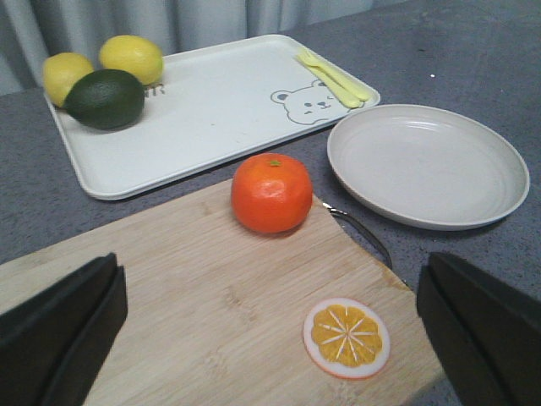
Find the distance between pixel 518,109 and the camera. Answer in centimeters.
Approx. 55.2 centimeters
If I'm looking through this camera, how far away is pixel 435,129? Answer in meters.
Approx. 0.491 meters
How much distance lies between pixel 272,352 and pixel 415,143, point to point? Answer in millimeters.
Approx. 307 millimeters
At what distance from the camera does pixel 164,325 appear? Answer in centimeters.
Approx. 29.0 centimeters
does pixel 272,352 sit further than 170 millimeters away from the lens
Yes
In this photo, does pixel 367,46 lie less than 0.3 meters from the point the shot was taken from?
No
